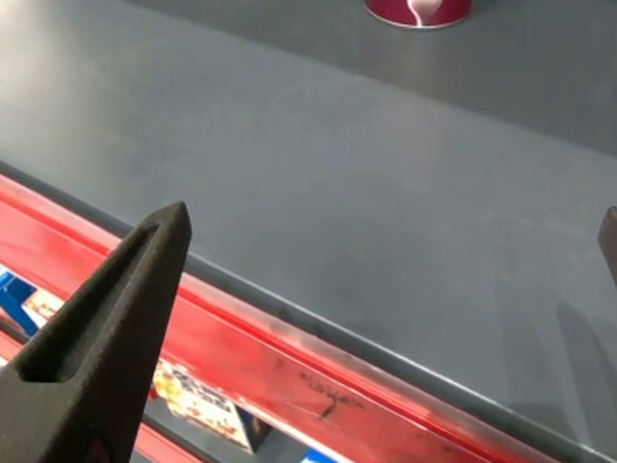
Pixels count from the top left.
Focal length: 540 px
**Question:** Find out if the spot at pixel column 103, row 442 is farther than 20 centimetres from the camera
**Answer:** Nope.

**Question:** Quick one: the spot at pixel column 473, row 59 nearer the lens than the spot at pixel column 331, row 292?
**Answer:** Nope.

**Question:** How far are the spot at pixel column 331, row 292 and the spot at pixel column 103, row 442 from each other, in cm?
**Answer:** 10.5 centimetres.

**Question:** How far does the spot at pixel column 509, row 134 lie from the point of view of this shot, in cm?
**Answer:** 22.0 centimetres.

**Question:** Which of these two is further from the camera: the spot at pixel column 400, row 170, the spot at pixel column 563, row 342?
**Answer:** The spot at pixel column 400, row 170.

